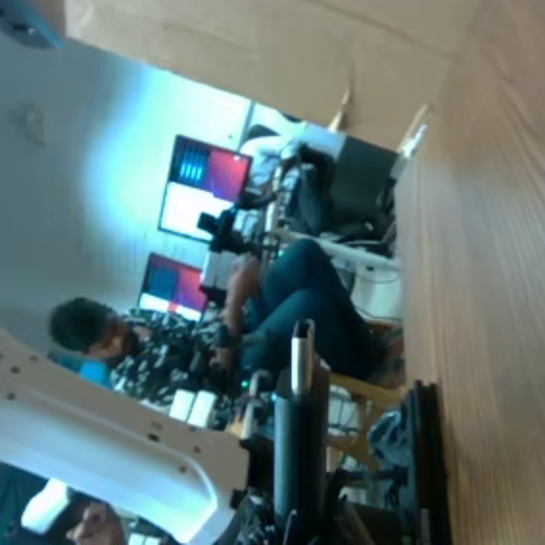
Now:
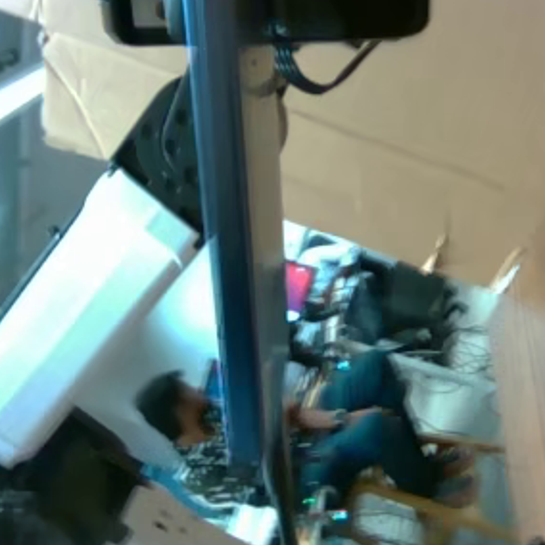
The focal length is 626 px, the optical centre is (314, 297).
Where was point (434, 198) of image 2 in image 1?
[336, 50]
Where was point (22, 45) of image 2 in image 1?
out of view
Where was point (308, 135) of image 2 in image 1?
out of view
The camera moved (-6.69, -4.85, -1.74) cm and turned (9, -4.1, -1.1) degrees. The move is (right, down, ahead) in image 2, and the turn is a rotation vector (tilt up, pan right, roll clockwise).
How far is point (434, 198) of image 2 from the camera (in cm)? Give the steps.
Match in image 1: (336, 50)
Lens distortion: small
Without the rotation = (336, 50) rotated by (-9, 4.1, 1.1) degrees = (383, 158)
Shift in x = 383 - 434 = -51 px
Pixels from centre = 383 - 314 = 69 px
Depth = (focal length · move right - pixels from centre · move ahead) / shift = (626 · (-6.69) - 69 · (-1.74)) / (-51) = (-4187.94 - (-120.06)) / (-51) = -4067.88 / (-51) = 79.8 cm
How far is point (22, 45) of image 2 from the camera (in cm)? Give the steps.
Match in image 1: out of view, so can't triangulate
Depth ≈ 338.7 cm
